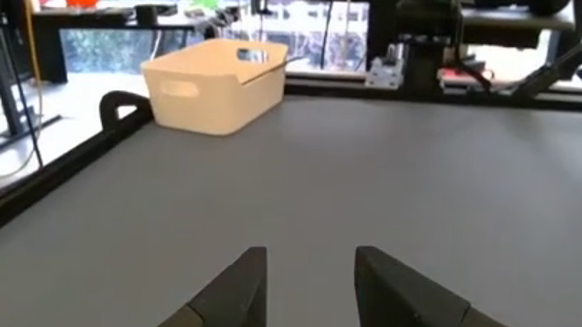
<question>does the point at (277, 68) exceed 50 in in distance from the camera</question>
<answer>no</answer>
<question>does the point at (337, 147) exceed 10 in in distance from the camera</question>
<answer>yes</answer>
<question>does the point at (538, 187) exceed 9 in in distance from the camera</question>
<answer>yes</answer>
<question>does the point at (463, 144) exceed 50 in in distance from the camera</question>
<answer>no</answer>
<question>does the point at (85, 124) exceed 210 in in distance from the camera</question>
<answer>no</answer>
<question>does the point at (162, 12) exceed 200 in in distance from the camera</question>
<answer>no</answer>
